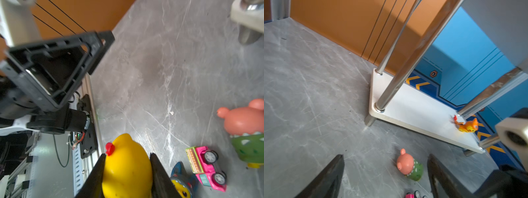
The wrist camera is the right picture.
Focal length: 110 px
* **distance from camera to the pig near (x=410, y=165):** 25.3 cm.
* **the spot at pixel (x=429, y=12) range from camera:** 49.0 cm.
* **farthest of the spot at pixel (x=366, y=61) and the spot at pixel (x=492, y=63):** The spot at pixel (x=492, y=63).
